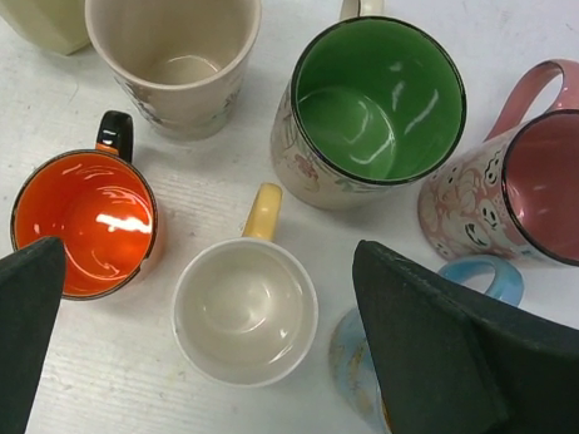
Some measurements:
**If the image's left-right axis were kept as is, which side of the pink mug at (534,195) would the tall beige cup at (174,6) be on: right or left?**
Left

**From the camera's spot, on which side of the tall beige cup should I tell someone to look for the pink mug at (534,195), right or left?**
Right

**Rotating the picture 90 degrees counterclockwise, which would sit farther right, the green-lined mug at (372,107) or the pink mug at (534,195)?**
The pink mug

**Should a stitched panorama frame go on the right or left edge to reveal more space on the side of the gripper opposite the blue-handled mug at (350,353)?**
Left

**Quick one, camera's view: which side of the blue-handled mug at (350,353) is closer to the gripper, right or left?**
Left

